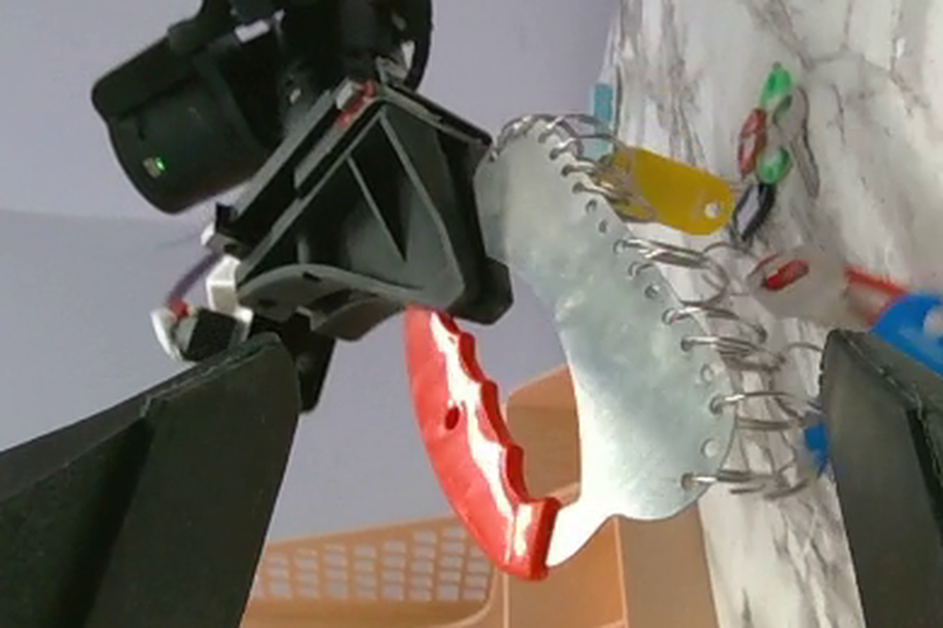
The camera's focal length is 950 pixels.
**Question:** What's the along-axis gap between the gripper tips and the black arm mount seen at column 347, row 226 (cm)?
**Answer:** 13.2

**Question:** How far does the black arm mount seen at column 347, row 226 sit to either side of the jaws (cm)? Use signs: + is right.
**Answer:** -8.0

